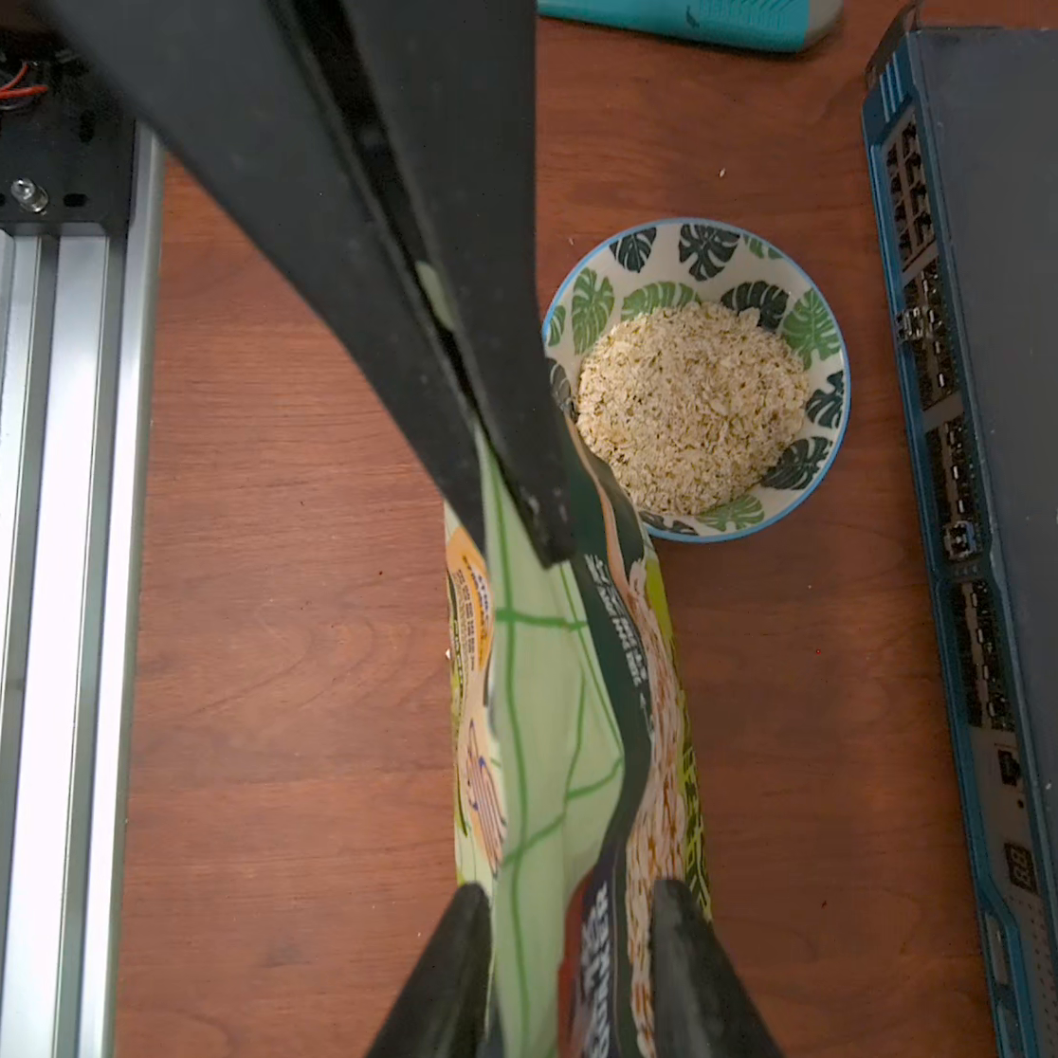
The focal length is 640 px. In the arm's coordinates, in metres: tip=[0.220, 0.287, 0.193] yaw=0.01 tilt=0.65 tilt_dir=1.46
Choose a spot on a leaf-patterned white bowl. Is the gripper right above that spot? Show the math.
Leaf-patterned white bowl: at (811, 324)
Going straight down, the gripper lands at: (539, 765)
Error right in the image ≈ 0.105 m
Error up in the image ≈ 0.167 m
Image right, in the arm's axes = (cos(yaw), sin(yaw)) = (cos(0.01), sin(0.01)) = (1.000, 0.010)
Image up, in the arm's axes = (-sin(yaw), cos(yaw)) = (-0.010, 1.000)
Move = error right × image right + error up × image up = 0.105 × (1.000, 0.010) + 0.167 × (-0.010, 1.000) = (0.103, 0.168) m
Goal = tip + move = (0.220, 0.287) + (0.103, 0.168) = (0.323, 0.455) m
Distance to move = √(0.103² + 0.168²) = 0.197 m
Lined up (within 0.02 m)? 0.197 ≥ 0.02, so no
